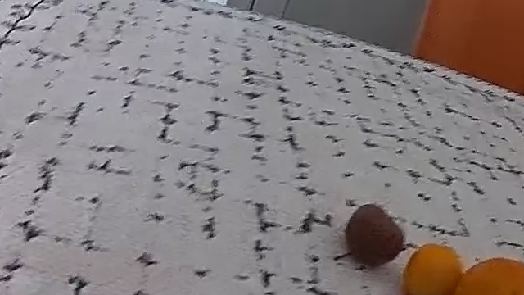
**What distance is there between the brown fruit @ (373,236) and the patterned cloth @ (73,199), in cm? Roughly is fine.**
Approximately 12cm.

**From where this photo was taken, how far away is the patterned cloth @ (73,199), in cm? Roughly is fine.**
Somewhere near 22cm.

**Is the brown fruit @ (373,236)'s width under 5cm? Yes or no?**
Yes

